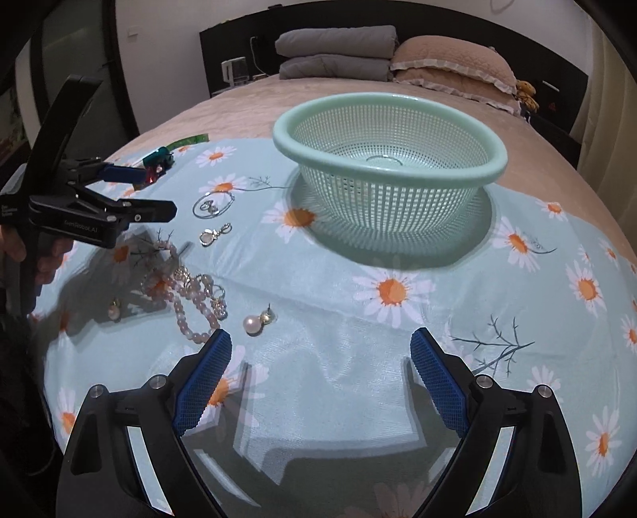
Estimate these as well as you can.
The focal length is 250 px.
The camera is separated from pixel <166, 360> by 0.130 metres.
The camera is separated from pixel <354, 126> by 0.262 metres.
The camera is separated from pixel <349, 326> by 0.146 metres.
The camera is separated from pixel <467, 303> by 0.145 metres.
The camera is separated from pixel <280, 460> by 0.093 metres.
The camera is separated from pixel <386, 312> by 0.150 metres.
